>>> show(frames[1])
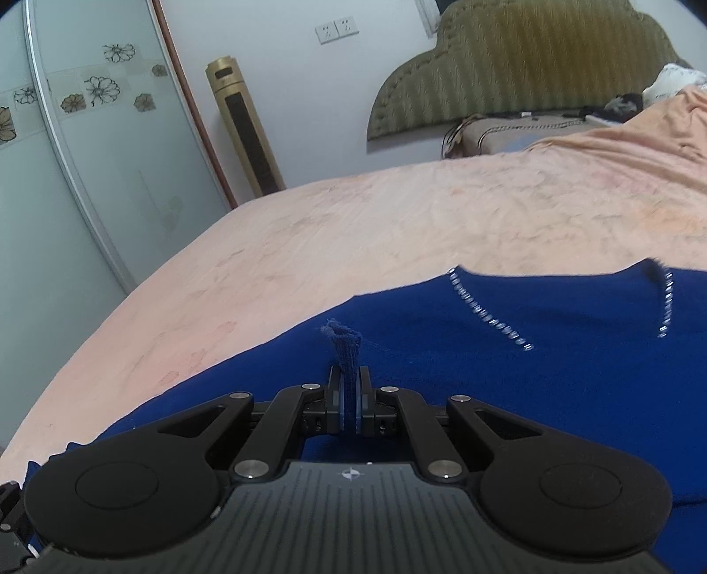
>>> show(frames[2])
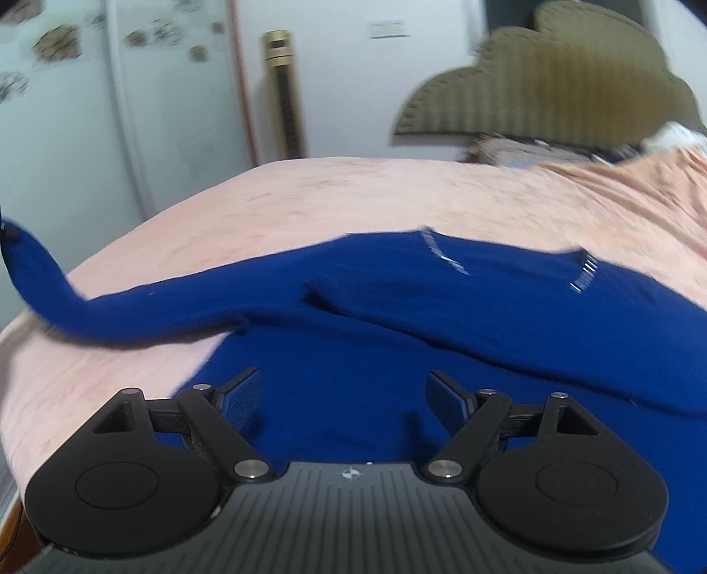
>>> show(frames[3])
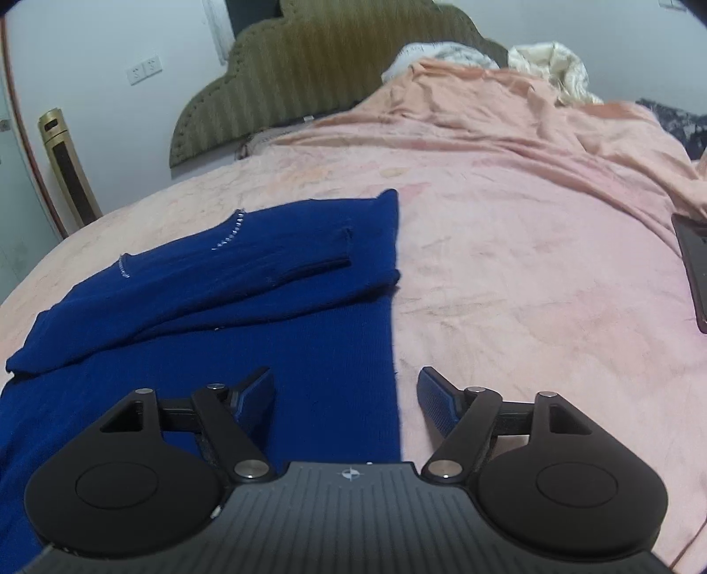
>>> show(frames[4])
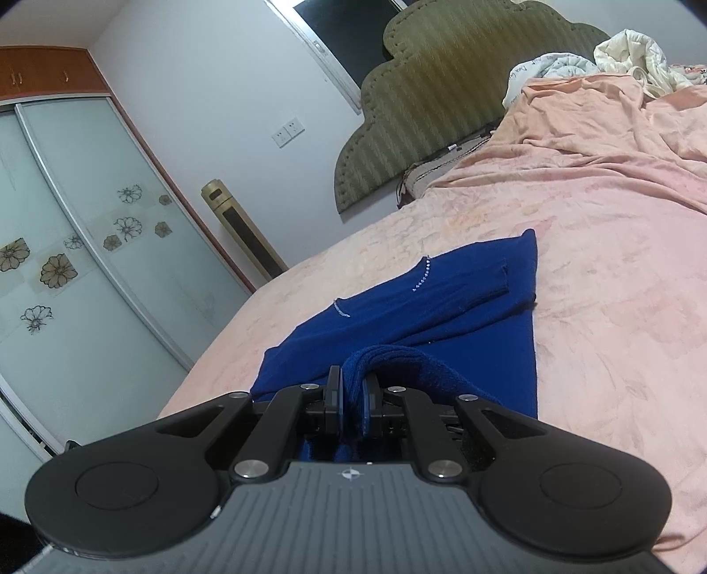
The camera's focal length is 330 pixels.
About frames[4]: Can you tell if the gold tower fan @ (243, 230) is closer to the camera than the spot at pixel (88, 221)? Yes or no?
no
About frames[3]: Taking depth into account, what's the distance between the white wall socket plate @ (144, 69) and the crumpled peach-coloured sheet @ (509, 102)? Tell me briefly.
Straight line: 1515 millimetres.
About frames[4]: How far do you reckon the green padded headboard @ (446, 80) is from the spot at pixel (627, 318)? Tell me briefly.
Estimated: 1598 millimetres.
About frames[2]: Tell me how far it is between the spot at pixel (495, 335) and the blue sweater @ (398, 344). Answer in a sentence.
The distance is about 75 millimetres.
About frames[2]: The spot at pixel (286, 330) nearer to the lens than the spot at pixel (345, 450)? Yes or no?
no
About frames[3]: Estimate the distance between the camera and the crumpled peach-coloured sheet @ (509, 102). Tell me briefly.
484 millimetres.
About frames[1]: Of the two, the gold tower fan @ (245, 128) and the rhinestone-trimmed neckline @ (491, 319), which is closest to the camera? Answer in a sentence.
The rhinestone-trimmed neckline is closer to the camera.
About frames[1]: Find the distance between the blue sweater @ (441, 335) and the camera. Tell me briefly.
Close to 219 millimetres.
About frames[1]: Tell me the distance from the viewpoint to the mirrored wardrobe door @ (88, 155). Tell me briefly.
Estimated at 720 millimetres.
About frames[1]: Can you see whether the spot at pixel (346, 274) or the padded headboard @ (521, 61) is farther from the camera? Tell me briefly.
Probably the padded headboard @ (521, 61).
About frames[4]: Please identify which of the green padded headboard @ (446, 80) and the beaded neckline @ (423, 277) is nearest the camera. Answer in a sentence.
The beaded neckline is nearer the lens.
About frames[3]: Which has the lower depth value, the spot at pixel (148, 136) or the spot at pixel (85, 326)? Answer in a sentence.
The spot at pixel (85, 326) is in front.
